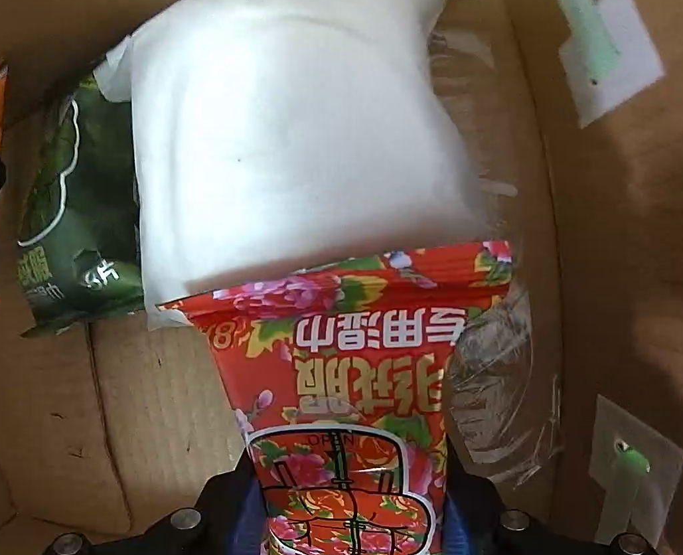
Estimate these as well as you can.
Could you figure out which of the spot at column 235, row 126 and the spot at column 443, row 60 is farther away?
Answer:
the spot at column 443, row 60
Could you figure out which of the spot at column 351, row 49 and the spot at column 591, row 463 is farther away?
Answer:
the spot at column 591, row 463
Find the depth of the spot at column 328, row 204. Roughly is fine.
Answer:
8 cm
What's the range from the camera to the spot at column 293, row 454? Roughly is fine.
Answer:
9 cm
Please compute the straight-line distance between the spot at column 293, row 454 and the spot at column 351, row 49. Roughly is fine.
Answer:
9 cm
